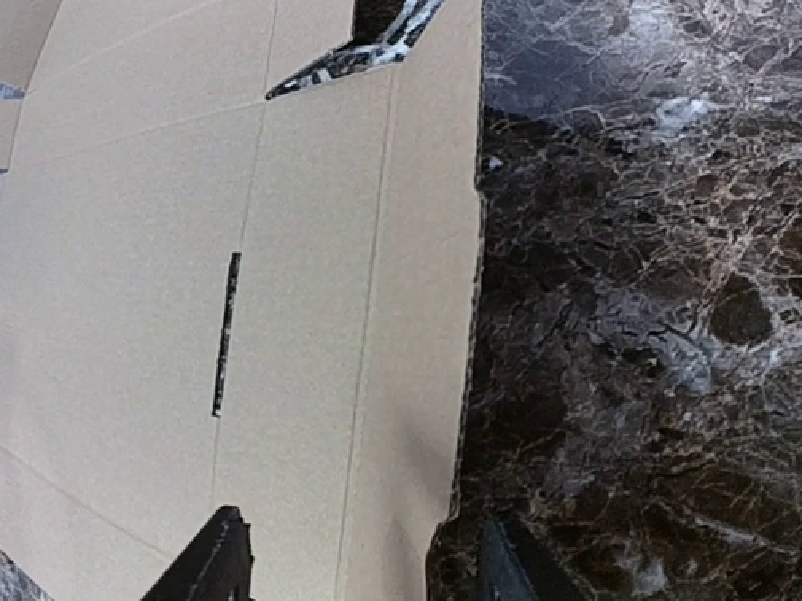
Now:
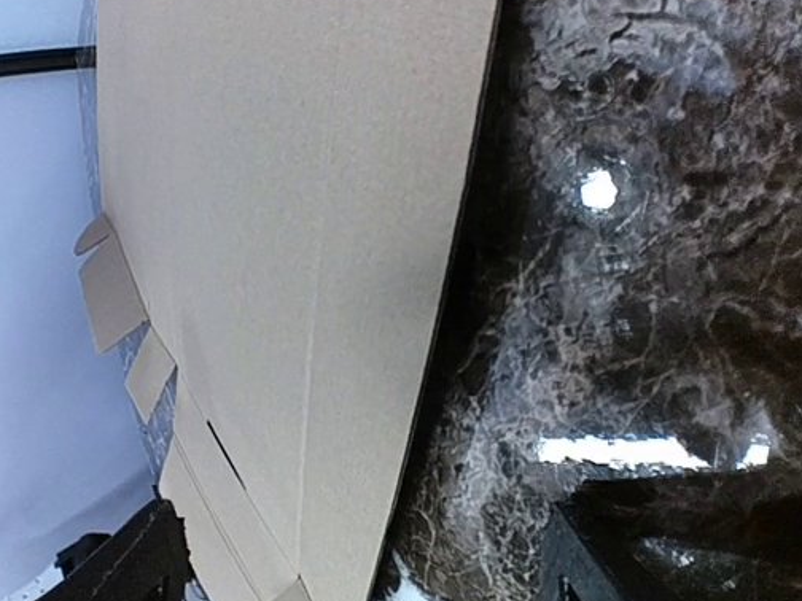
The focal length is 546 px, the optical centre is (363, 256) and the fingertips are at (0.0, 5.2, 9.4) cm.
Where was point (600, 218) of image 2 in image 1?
[595, 433]
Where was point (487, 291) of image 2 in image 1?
[483, 451]
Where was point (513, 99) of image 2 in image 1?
[563, 335]
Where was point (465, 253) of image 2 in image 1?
[474, 420]
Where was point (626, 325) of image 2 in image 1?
[588, 500]
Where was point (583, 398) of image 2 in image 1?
[537, 538]
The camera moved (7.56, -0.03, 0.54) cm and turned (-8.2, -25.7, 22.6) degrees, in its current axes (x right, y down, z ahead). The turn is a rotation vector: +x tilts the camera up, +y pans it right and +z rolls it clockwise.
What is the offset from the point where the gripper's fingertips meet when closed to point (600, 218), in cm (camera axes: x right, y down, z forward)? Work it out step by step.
In image 1: (595, 433)
Lens distortion: too large to triangulate
Estimated depth ≈ 7.9 cm
Right of the camera ≈ 3.7 cm
Down from the camera ≈ -0.6 cm
Offset = (right, down, depth) - fingertips = (3.7, -0.6, 7.9) - (0.0, 5.2, 9.4) = (3.7, -5.8, -1.5) cm
If I closed now, would that point be between the fingertips? no
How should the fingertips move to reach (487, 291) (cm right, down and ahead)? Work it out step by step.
In image 1: (483, 451)
Lens distortion: small
With the camera's turn undone = (483, 451) rotated by (8.2, 25.7, -22.6) degrees = (847, 278)
Parallax in x = 847 - 487 = 360 px
Pixels from centre = 847 - 363 = 484 px
Depth = (focal length · move right - pixels from centre · move ahead) / parallax = (546 · 7.56 - 484 · 0.54) / 360 = (4127.76 - 261.36) / 360 = 3866.4 / 360 = 10.7 cm
Right of the camera = (x - centre x) · depth / focal length = (487 - 363) · 10.7 / 546 = 2.4 cm
Down from the camera = (y - centre y) · depth / focal length = (291 - 256) · 10.7 / 546 = 0.7 cm
Offset = (right, down, depth) - fingertips = (2.4, 0.7, 10.7) - (0.0, 5.2, 9.4) = (2.4, -4.5, 1.3) cm
If I closed now, would that point be between the fingertips? no
